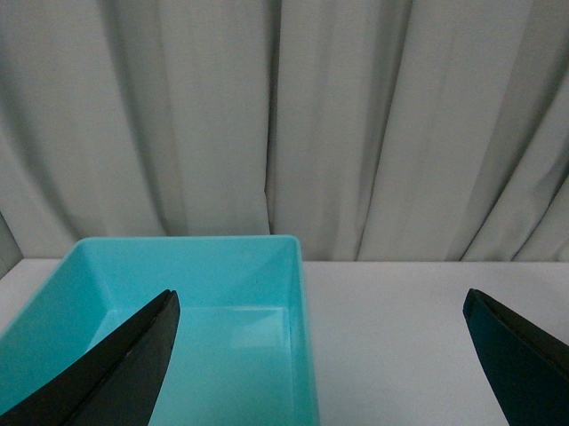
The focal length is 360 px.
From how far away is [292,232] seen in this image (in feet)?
1.610

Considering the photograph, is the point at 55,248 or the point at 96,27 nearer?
the point at 96,27

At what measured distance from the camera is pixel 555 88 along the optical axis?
38.5 cm

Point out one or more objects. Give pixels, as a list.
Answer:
- turquoise bin (298, 303)

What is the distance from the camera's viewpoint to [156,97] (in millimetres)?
391

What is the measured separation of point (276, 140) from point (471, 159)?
23.1 cm

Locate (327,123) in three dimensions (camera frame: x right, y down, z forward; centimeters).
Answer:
(4.8, -10.6, 39.7)

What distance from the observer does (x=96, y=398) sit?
0.209 ft

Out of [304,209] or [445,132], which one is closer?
[445,132]

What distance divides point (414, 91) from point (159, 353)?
36.7 centimetres

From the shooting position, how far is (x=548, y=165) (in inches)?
16.66

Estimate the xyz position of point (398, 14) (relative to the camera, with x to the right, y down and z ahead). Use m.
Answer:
(0.114, -0.203, 0.350)

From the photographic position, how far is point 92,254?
392 mm

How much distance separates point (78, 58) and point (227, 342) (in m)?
0.332

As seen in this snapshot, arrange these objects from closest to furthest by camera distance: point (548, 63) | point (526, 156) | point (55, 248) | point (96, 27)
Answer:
point (96, 27) < point (548, 63) < point (526, 156) < point (55, 248)

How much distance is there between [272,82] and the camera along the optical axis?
1.242 feet

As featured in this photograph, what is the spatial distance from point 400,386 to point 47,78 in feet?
1.603

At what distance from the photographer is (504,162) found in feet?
1.439
